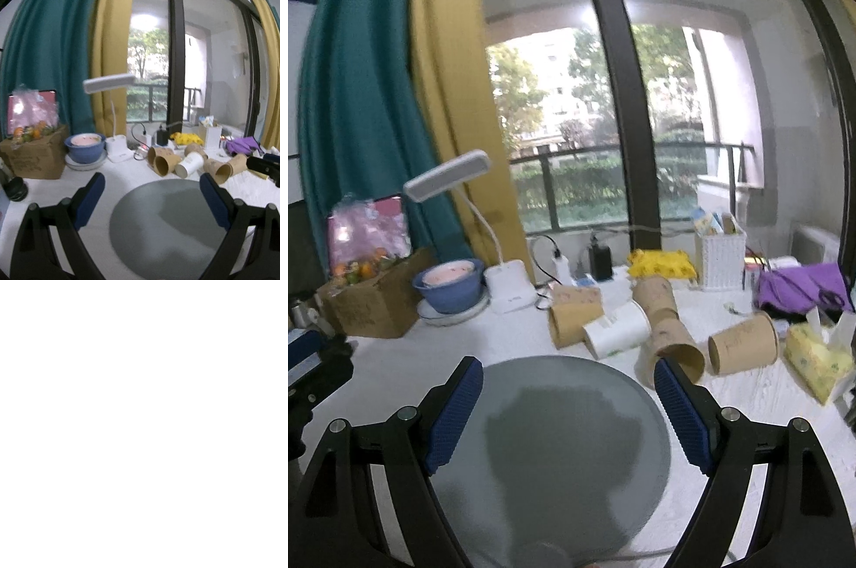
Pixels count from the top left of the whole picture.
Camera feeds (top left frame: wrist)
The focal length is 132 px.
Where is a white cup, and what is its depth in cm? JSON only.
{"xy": [189, 164], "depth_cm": 39.7}
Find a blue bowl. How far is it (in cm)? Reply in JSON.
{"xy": [85, 149], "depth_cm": 39.5}
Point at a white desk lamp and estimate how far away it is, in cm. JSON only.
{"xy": [117, 148], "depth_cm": 52.3}
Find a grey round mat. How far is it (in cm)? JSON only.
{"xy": [167, 217], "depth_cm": 25.7}
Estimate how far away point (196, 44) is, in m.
0.604
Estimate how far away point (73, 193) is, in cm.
30.0
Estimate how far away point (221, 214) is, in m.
0.069
